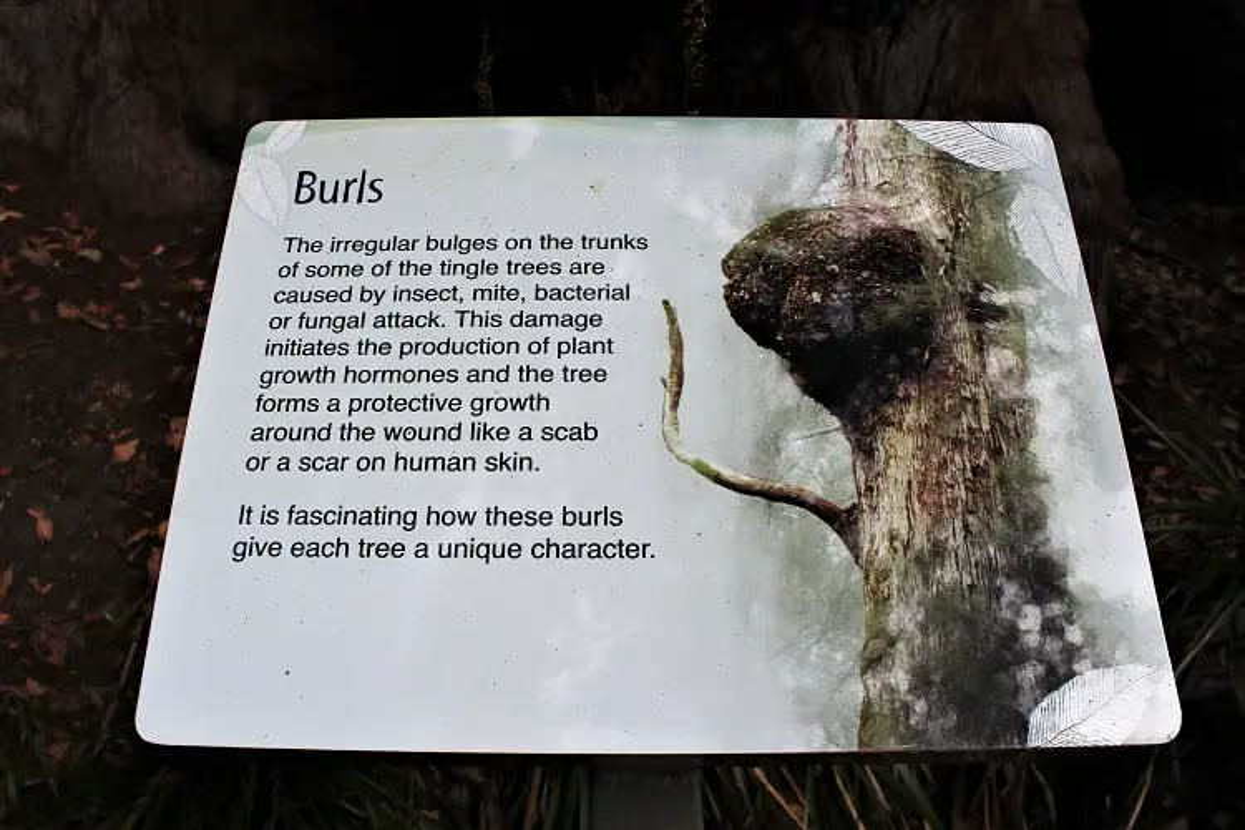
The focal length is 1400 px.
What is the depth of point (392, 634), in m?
0.83
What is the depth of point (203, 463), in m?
0.88
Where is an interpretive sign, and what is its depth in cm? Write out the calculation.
Pixel: (653, 450)
Endpoints: (188, 442), (1126, 467)
Span in the image = √((1126 - 188)² + (467 - 442)²) = 938 px
Physical span ≈ 59.0 cm
Distance from the camera = focal length · physical span / span in the image = 1400 · 59.0 / 938 = 88.1 cm
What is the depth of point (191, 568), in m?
0.85
